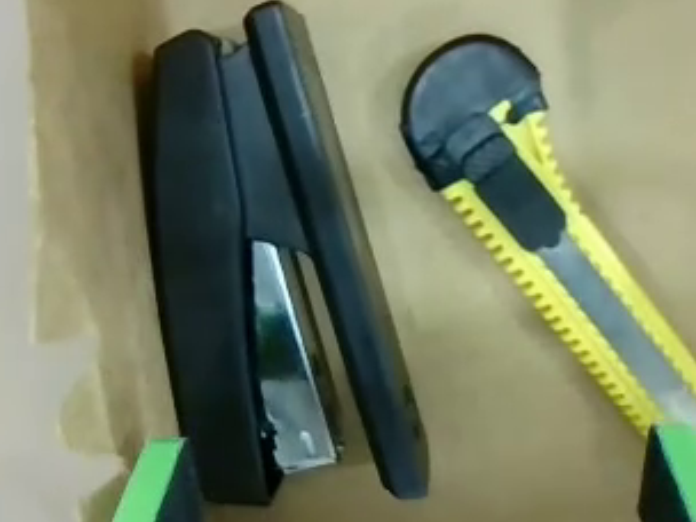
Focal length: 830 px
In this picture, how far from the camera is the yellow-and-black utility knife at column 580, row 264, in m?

0.203 m

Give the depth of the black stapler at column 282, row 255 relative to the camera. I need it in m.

0.192 m

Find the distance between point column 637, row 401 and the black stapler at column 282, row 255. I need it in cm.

10.1 cm

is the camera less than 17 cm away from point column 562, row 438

No

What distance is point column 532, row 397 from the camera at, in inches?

8.6 in

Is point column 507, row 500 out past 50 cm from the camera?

No

